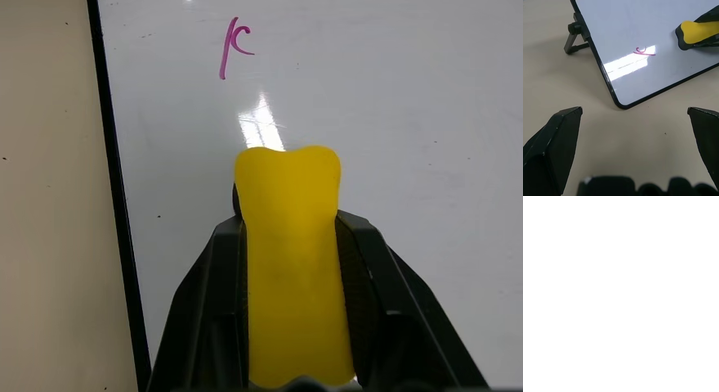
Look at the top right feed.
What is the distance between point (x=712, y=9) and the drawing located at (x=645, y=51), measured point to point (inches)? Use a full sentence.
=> A string stretched from point (x=712, y=9) to the drawing located at (x=645, y=51) would measure 4.4 inches.
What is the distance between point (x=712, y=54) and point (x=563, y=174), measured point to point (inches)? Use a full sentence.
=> A string stretched from point (x=712, y=54) to point (x=563, y=174) would measure 10.6 inches.
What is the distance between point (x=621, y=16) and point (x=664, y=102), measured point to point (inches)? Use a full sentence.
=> A string stretched from point (x=621, y=16) to point (x=664, y=102) would measure 4.8 inches.
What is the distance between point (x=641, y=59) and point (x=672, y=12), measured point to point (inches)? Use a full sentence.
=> A string stretched from point (x=641, y=59) to point (x=672, y=12) would measure 3.8 inches.
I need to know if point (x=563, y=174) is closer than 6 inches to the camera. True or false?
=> True.
